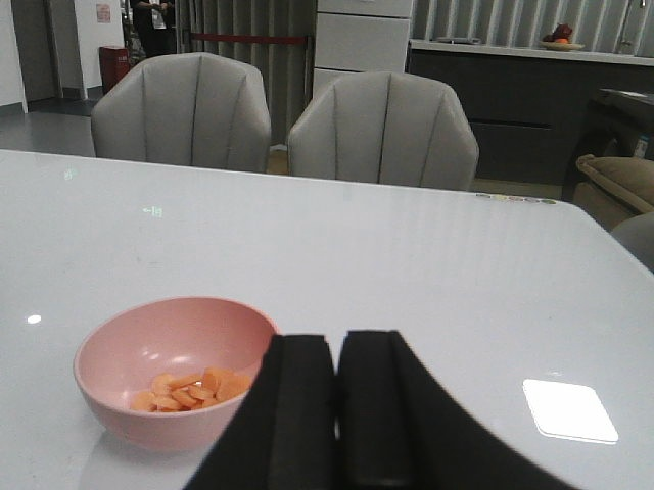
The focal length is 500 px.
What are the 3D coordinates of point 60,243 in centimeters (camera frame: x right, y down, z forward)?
(-32.0, 1.3, 61.8)

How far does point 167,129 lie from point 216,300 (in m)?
1.11

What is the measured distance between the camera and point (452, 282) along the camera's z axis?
59.2 centimetres

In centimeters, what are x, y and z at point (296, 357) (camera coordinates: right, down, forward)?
(-0.6, 2.6, 10.4)

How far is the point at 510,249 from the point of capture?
69.4cm

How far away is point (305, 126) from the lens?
1277mm

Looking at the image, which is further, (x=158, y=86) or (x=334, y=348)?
(x=158, y=86)

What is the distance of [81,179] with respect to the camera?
2.770ft

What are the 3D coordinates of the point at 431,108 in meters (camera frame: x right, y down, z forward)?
(0.280, -0.323, 1.310)

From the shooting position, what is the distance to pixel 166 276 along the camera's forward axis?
56.0 cm

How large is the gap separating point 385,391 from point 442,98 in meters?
1.30

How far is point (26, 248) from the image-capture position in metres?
0.60

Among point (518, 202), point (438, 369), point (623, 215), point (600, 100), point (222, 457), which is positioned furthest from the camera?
point (600, 100)

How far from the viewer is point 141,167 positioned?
3.043 feet

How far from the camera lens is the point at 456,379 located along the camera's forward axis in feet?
1.41

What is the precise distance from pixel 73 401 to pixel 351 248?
14.81 inches

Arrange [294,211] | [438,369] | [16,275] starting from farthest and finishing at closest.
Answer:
1. [294,211]
2. [16,275]
3. [438,369]

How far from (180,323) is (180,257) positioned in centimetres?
20.7

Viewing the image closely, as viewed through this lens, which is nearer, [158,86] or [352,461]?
[352,461]

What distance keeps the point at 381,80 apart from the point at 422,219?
0.70 metres

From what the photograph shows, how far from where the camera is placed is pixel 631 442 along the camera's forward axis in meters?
0.38

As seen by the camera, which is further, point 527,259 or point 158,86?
point 158,86
